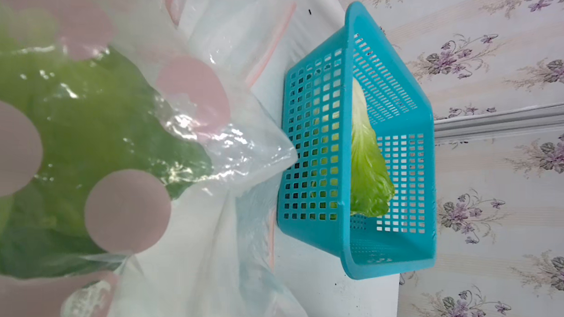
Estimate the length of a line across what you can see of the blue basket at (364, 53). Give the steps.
Real size ~ 25.2 cm
Edge pixels: (354, 2), (357, 279)
Size in the image = sqrt((357 - 354)**2 + (279 - 2)**2) = 277 px
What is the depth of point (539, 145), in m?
0.692
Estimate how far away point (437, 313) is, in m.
0.697
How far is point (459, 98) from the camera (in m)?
0.727
